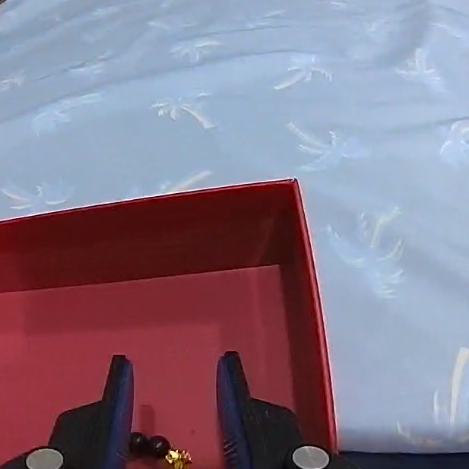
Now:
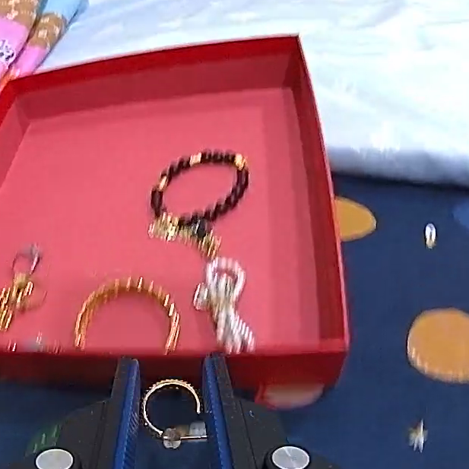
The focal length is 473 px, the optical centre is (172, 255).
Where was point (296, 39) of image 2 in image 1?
[290, 186]
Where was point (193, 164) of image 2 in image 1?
out of view
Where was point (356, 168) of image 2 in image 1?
[397, 450]
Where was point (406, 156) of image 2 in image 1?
out of view
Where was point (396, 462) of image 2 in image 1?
out of view
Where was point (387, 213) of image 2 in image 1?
out of view
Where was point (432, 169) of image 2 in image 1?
out of view
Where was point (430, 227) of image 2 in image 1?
out of view
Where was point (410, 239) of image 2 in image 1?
out of view
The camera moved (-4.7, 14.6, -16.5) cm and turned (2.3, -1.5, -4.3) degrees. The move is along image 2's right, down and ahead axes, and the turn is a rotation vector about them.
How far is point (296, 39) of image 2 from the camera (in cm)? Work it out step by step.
In image 1: (290, 186)
Lens distortion: too large to triangulate
Depth by eye ≈ 31.1 cm
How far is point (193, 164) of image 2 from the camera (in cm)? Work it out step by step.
In image 1: out of view, so can't triangulate
Depth by eye ≈ 31.8 cm
